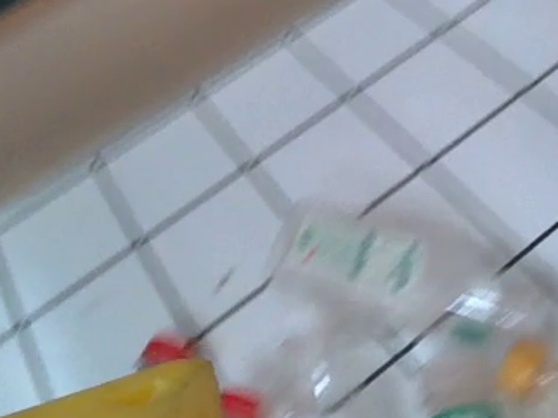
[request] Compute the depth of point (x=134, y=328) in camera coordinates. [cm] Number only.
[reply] 50.1
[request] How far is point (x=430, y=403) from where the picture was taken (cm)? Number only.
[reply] 36.0
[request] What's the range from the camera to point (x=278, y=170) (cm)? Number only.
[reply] 53.5
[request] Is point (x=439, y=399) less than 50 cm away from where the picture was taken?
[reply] yep
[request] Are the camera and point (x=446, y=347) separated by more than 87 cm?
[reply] nope
